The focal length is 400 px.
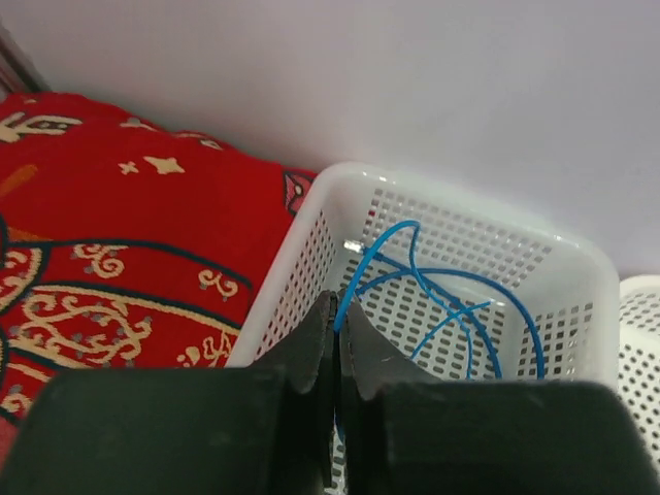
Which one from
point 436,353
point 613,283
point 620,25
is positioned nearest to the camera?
point 620,25

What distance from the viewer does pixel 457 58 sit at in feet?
0.80

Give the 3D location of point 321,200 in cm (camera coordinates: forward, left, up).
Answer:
(34.1, 1.2, 4.0)

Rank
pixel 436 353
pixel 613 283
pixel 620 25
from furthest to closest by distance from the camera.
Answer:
pixel 436 353 > pixel 613 283 > pixel 620 25

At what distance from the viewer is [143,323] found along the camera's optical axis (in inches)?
9.42

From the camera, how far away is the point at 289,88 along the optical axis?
31.5cm

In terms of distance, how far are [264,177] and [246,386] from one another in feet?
0.97

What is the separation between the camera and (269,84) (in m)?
0.32

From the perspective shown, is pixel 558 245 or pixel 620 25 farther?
pixel 558 245

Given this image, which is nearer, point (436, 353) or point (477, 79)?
point (477, 79)

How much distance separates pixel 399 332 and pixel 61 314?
0.920 feet

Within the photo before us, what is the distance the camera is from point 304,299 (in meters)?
0.36

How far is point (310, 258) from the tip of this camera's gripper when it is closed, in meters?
0.20

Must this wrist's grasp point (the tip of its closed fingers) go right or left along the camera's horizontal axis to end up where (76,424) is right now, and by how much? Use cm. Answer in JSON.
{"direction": "left", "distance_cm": 2.2}

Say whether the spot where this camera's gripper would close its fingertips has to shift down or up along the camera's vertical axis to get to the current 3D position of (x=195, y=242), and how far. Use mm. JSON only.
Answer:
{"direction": "up", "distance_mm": 23}

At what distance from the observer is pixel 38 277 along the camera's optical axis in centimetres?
22.5

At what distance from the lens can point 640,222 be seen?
310 millimetres

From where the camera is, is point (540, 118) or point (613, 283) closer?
point (540, 118)

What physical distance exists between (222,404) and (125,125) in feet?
1.15

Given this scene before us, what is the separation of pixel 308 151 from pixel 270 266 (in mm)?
125

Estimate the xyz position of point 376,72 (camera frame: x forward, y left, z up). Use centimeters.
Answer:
(27.5, -2.8, 12.0)

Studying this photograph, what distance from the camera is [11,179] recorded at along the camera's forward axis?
25.5 cm

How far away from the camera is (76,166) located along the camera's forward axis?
267mm

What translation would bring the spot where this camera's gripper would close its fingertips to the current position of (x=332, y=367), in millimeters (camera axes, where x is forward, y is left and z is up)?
(-65, 2, -6)

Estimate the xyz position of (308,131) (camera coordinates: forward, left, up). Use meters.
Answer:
(0.351, 0.023, 0.102)

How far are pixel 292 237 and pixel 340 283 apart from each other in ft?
0.35

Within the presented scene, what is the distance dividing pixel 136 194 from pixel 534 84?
26.1cm
